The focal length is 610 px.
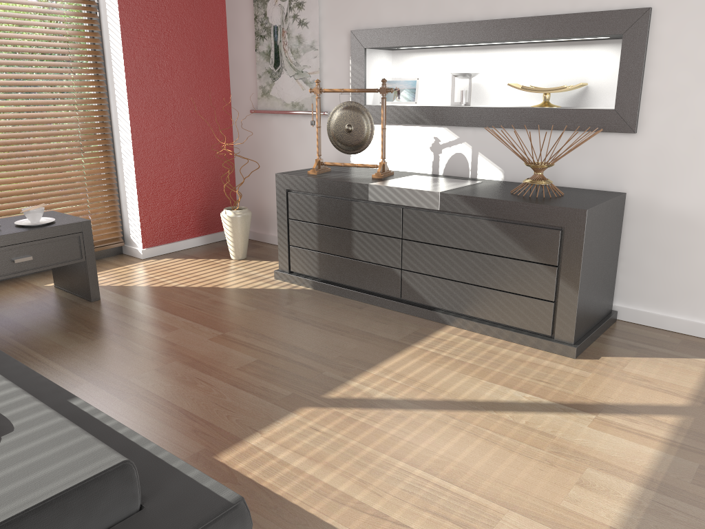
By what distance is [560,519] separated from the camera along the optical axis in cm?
155

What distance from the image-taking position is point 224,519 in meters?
1.30

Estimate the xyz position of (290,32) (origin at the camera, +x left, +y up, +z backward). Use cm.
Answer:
(39, 143, -378)

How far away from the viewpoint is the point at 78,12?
11.8 feet

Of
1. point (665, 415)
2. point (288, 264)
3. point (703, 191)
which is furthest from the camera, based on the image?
point (288, 264)

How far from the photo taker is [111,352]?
2.54 meters

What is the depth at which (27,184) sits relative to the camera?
11.4ft

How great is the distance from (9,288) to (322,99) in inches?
82.3

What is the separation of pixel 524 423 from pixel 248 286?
72.2 inches

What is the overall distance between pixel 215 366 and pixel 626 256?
6.22ft

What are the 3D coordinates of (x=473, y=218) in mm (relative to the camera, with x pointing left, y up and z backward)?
(-522, 198, -2639)

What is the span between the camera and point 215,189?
4.31 metres

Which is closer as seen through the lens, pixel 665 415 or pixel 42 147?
pixel 665 415

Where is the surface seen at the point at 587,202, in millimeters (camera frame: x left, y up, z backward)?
(-953, 253, -2475)

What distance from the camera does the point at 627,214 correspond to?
277 centimetres

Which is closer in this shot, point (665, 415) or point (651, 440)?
point (651, 440)

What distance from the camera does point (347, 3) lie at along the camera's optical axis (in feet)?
11.4

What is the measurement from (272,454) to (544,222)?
1.39 metres

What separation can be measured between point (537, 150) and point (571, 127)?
0.66 feet

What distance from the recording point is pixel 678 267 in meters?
2.68

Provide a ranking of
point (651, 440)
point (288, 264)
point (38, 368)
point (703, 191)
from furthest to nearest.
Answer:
point (288, 264), point (703, 191), point (38, 368), point (651, 440)

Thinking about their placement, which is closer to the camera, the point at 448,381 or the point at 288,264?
the point at 448,381

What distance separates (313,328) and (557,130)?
1.48 metres
